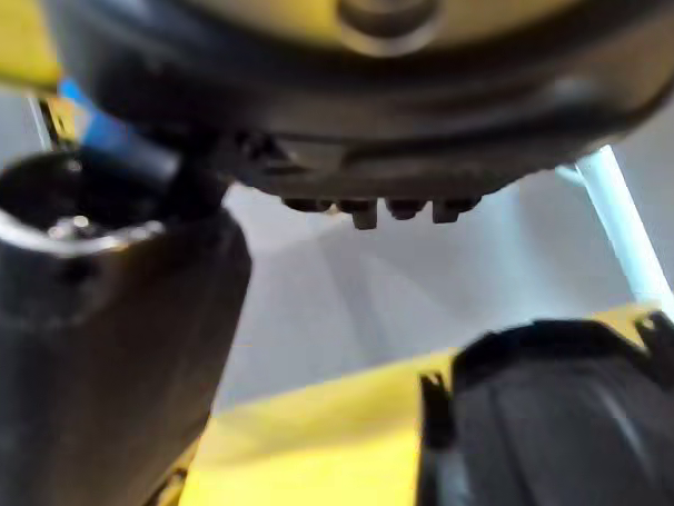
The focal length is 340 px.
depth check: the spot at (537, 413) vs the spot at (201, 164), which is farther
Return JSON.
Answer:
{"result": "spot at (537, 413)"}
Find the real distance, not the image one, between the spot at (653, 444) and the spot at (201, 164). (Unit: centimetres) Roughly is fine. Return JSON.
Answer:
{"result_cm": 22}
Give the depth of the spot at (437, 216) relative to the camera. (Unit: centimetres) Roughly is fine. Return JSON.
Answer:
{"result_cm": 11}
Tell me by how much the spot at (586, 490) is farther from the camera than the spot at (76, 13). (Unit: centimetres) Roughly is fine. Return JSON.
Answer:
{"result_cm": 9}
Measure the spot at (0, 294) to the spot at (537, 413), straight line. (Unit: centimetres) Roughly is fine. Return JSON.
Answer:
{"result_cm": 24}
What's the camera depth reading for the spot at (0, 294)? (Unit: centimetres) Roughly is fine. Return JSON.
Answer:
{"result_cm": 5}
